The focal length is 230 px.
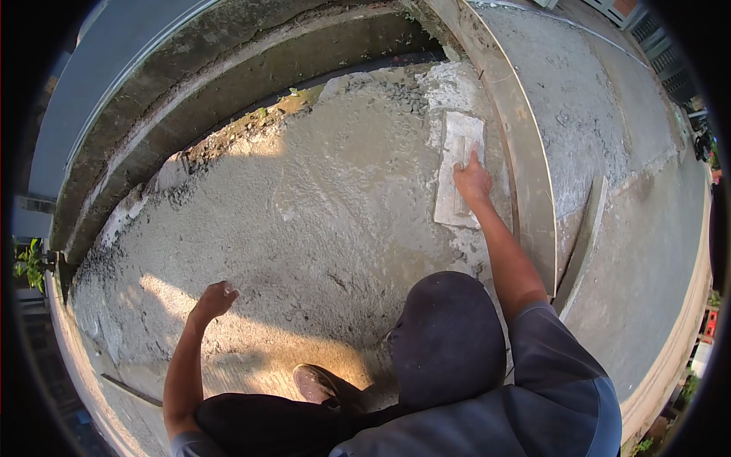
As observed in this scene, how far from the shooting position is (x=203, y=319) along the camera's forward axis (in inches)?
14.47

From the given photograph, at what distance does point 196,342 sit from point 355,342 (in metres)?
0.411

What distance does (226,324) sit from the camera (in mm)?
605

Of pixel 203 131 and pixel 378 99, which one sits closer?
pixel 378 99

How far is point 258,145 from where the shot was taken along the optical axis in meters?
0.631

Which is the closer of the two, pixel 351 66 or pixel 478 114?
pixel 478 114

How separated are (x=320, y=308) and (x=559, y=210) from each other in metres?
0.807

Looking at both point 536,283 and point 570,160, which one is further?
point 570,160

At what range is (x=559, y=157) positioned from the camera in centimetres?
54.6

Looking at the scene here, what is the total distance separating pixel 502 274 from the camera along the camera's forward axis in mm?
397

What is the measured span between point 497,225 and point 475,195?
0.089 meters

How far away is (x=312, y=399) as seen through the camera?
537 millimetres

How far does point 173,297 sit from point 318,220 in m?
0.655

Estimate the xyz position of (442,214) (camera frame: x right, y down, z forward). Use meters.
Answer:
(0.181, -0.060, 0.581)

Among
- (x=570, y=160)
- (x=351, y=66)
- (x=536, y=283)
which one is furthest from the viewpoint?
(x=351, y=66)

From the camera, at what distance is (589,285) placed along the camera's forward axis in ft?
1.912

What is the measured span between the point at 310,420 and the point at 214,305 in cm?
31.1

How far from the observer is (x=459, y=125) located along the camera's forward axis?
1.902 feet

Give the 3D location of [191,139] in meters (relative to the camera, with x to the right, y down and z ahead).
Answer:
(-1.152, -0.627, 1.065)

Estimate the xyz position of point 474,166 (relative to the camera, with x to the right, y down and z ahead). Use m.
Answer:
(0.238, -0.165, 0.489)

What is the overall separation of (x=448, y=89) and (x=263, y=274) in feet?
2.585

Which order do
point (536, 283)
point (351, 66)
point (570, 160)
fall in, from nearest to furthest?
point (536, 283), point (570, 160), point (351, 66)

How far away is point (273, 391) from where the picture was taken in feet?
1.935
